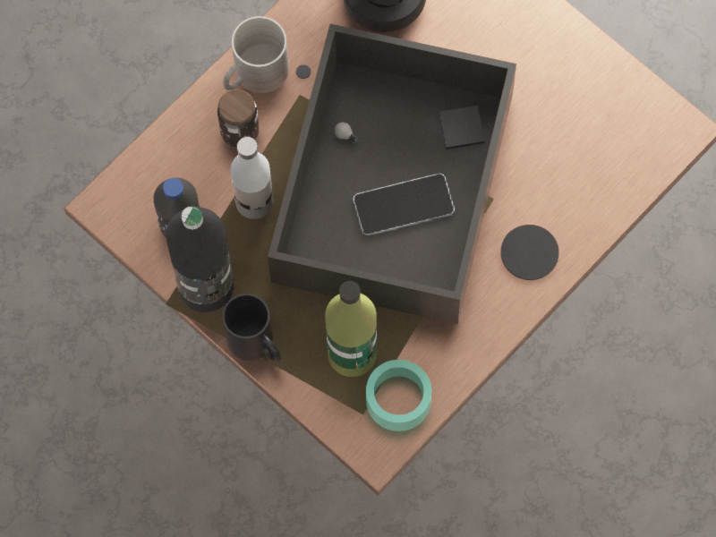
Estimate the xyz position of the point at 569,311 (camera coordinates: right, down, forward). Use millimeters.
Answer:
(387, 78, 4667)

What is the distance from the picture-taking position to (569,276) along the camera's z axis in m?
4.00

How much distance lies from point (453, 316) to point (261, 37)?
1.844 ft

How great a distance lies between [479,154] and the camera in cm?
406.5

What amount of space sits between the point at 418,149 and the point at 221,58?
35.6 centimetres

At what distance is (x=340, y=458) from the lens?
154.00 inches

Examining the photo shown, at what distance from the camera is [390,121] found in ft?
13.40

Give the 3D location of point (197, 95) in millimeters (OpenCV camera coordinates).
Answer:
(-258, -278, 4108)

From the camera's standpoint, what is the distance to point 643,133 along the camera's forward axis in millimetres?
4079

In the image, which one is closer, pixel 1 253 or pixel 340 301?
pixel 340 301

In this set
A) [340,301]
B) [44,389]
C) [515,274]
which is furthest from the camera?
[44,389]

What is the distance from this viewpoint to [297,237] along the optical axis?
13.193 ft

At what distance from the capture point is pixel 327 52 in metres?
4.00

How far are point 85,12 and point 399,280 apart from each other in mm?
1265

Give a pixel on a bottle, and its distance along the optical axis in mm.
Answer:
(251, 181), 3895 mm

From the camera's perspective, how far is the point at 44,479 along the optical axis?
457.1cm

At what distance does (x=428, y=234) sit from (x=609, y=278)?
2.481 feet

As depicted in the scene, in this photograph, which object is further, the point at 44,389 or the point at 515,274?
the point at 44,389

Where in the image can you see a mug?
(249,328)
